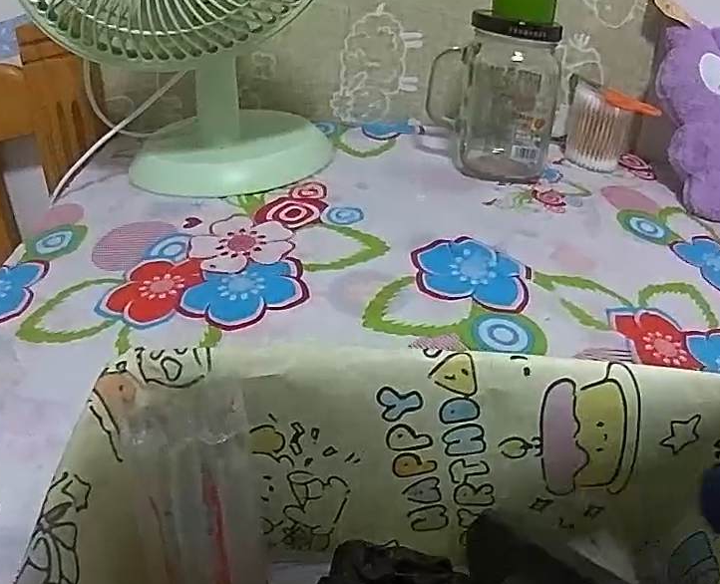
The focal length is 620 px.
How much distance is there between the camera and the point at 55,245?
413mm

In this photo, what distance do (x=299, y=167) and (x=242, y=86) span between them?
0.568 ft

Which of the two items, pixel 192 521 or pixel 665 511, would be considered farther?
pixel 665 511

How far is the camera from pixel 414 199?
46.8 centimetres

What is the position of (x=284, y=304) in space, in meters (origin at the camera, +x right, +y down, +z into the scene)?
(-0.042, 0.007, 0.346)

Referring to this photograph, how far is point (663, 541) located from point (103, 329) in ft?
0.974

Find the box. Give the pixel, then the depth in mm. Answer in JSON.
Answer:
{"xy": [178, 485], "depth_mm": 133}

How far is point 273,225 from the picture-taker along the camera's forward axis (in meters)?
0.426

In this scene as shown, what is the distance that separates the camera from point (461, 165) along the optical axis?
20.33 inches

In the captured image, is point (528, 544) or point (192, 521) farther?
point (192, 521)

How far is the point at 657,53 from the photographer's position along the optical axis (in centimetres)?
56.8

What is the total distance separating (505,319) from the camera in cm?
34.2

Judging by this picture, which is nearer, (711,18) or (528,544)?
(528,544)

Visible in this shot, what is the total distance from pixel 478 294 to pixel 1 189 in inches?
22.06

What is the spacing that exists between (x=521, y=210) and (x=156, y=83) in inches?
15.18

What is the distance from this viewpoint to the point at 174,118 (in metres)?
0.607

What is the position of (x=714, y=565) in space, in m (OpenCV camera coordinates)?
(0.114, 0.078, 0.156)

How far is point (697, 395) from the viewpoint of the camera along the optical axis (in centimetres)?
15.6
